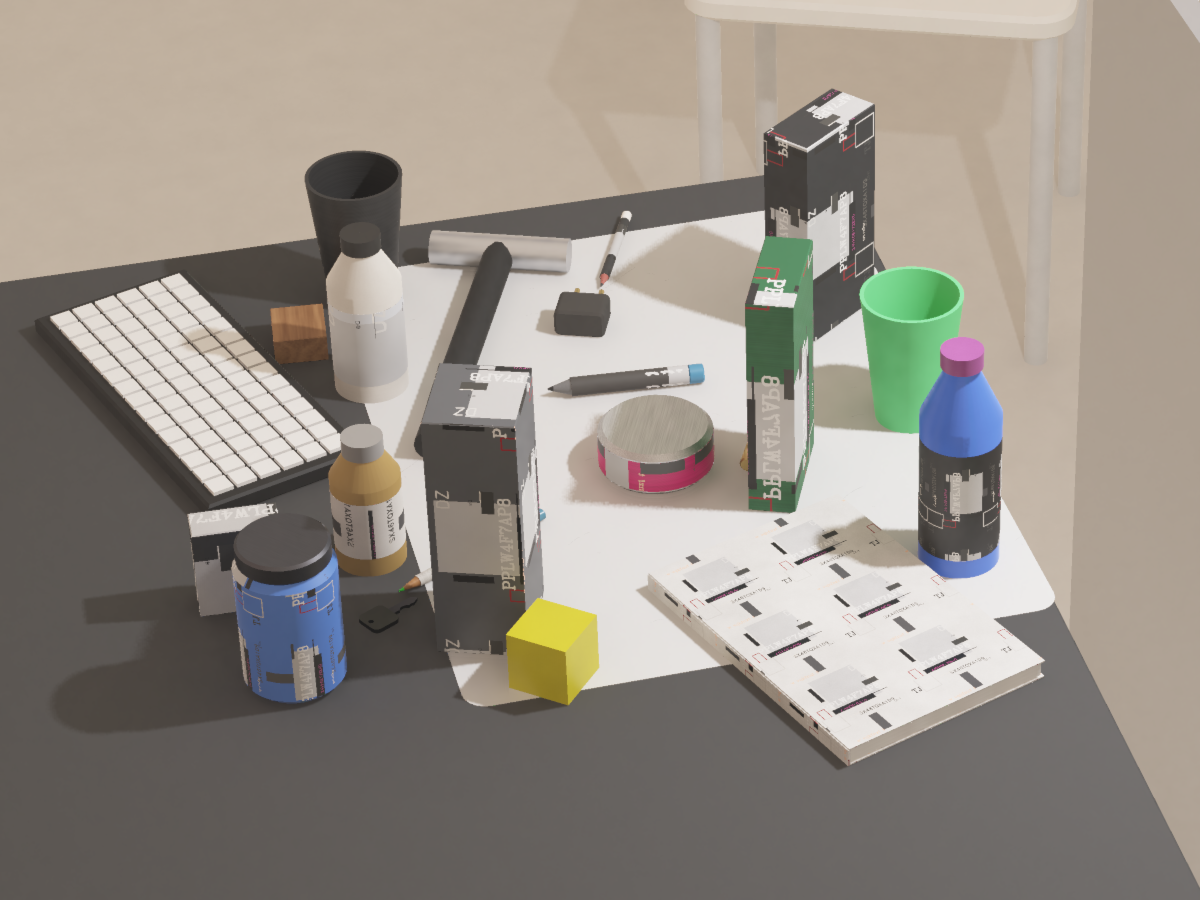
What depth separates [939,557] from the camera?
9.241 ft

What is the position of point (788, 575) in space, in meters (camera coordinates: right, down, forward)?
(0.131, 0.087, 2.809)

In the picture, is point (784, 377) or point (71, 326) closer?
point (784, 377)

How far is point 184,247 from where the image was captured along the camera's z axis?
4.977m

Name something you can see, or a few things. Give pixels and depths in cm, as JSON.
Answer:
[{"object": "cup", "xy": [907, 338], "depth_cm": 291.0}, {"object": "key", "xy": [384, 616], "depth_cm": 280.5}]

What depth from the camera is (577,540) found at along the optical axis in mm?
2876

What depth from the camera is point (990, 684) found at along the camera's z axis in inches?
106.32

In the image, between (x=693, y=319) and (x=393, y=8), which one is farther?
(x=393, y=8)

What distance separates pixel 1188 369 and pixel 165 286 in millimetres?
803

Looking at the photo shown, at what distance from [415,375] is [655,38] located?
7.781 ft

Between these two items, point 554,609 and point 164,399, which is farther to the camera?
point 164,399

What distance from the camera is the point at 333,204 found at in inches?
120.70

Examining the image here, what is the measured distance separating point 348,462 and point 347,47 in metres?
2.630

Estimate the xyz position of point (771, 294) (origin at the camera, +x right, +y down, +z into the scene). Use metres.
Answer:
(0.119, -0.108, 2.805)

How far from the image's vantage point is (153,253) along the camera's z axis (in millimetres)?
4968

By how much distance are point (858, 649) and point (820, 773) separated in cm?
11.8

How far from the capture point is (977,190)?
5.020 metres

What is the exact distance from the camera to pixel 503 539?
271.1cm
